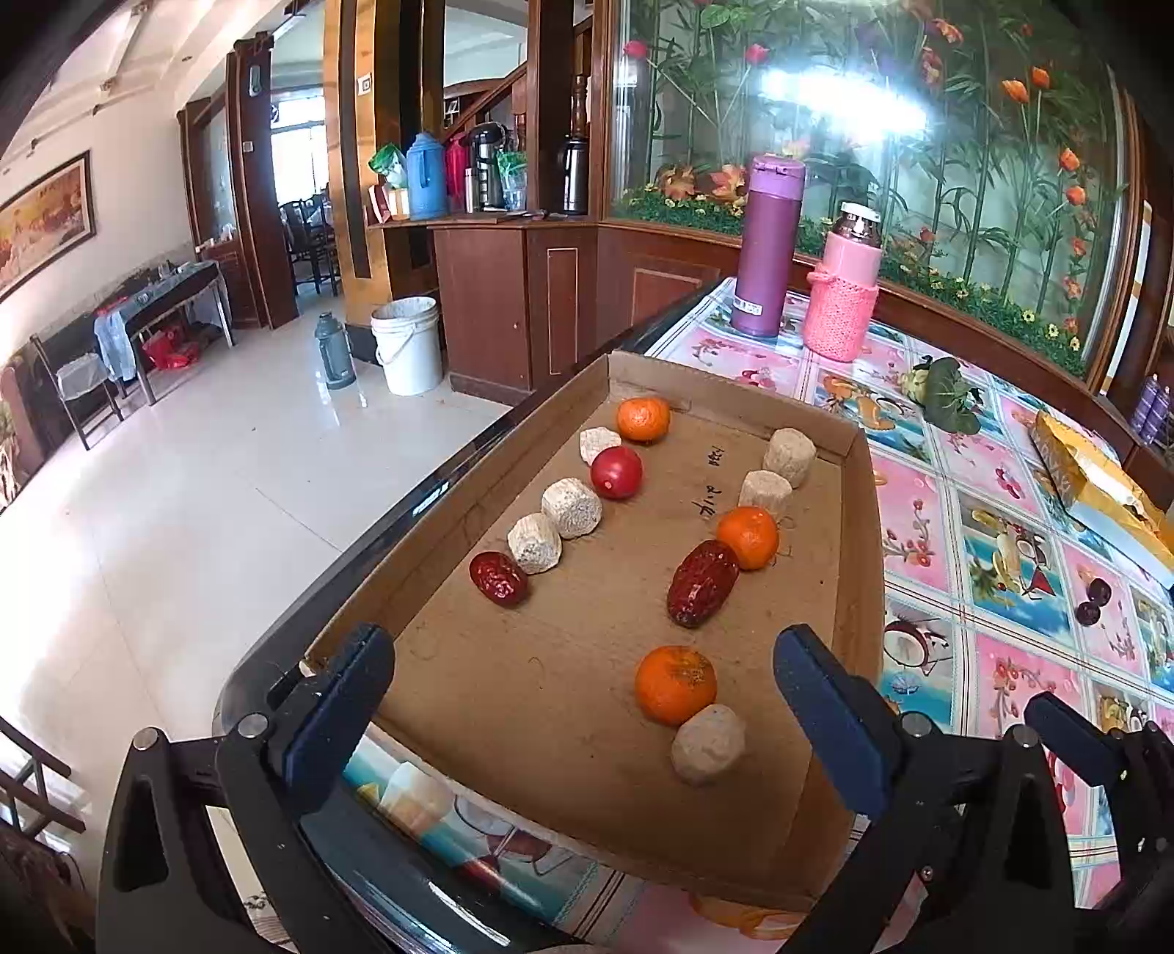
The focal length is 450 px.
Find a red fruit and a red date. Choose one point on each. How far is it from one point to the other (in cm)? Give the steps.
Red fruit: at (617, 472), depth ≈ 25.0 cm
Red date: at (703, 581), depth ≈ 19.2 cm
Difference in the image plane ≈ 6.1 cm
Depth difference = 25.0 − 19.2 = 5.8 cm
Distance = √(difference in the image plane² + depth difference²) = √(6.1² + 5.8²) = 8.4 cm
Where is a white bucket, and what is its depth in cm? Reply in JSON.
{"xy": [405, 332], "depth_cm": 164.6}
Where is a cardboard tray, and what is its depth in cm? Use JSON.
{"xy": [519, 704], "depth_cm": 17.2}
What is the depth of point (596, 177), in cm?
120.9
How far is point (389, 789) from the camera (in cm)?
13.9
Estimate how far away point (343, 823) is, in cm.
11.8
